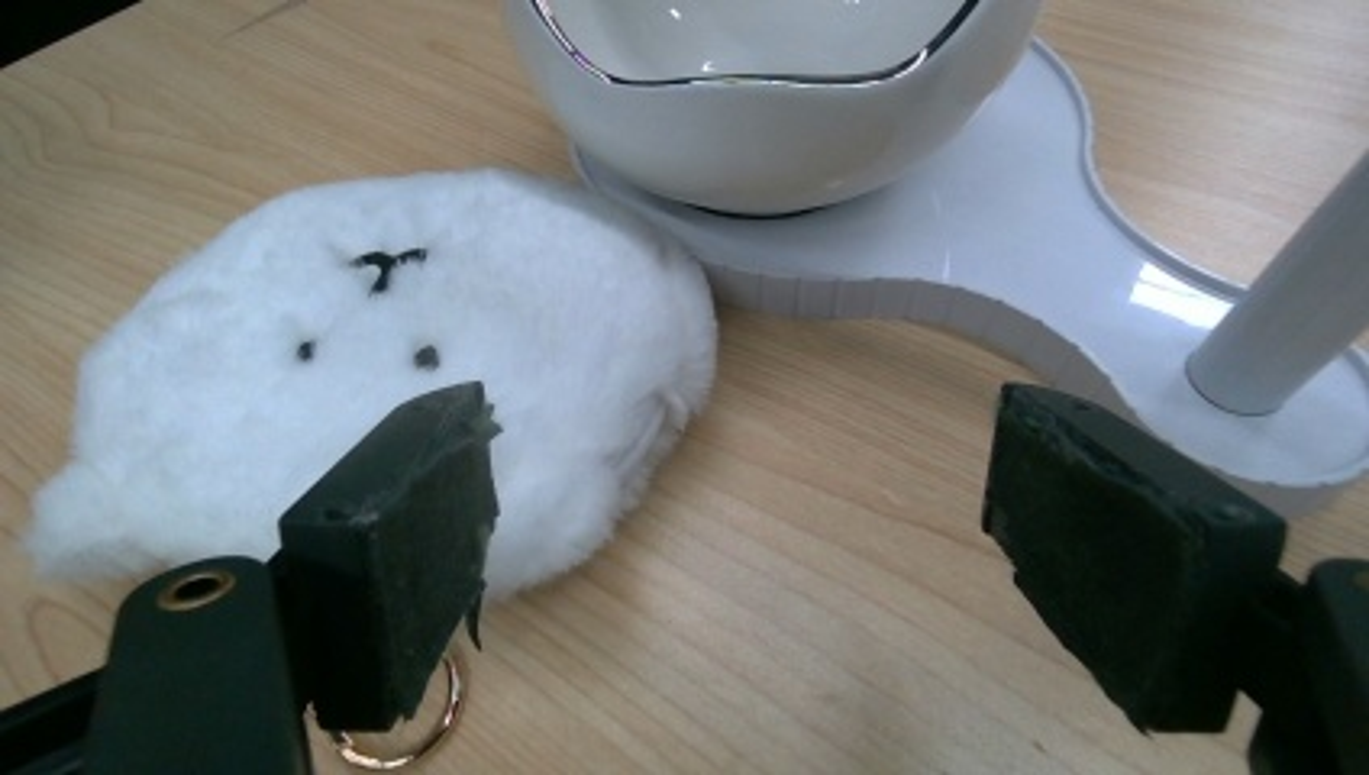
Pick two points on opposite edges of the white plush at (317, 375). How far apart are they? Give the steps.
True size ~ 14.2 cm
Edges: (80, 364), (706, 394)
Size in pixels = sqrt((706 - 80)**2 + (394 - 364)**2) = 627 px
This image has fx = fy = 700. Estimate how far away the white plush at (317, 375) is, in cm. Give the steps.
Depth = focal length * true size / size in pixels = 700 * 14.2 / 627 = 15.9 cm
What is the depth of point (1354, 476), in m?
0.142
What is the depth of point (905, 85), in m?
0.140
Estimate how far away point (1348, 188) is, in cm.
12.0
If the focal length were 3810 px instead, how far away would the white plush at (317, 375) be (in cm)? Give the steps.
Depth = focal length * true size / size in pixels = 3810 * 14.2 / 627 = 86.3 cm
